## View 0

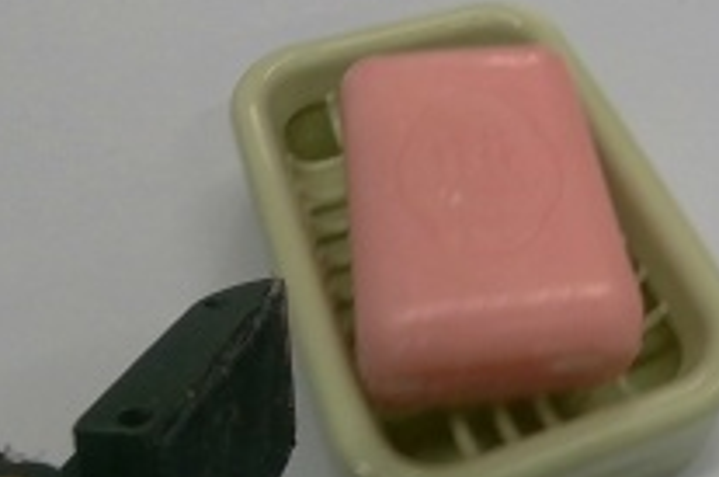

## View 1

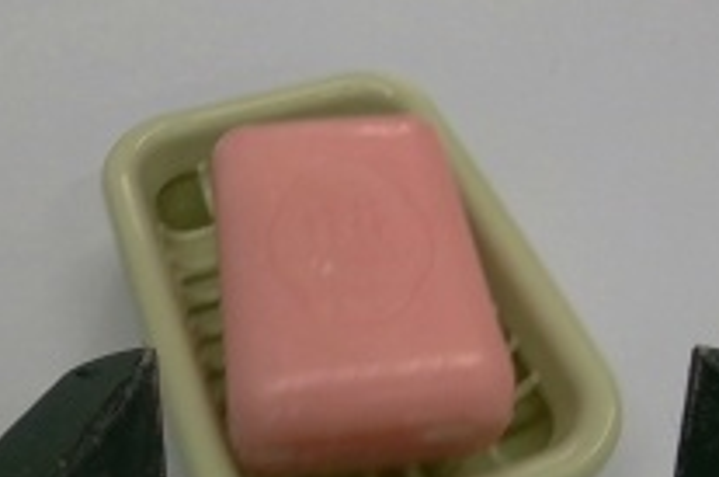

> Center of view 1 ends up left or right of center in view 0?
right
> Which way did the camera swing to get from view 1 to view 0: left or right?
left
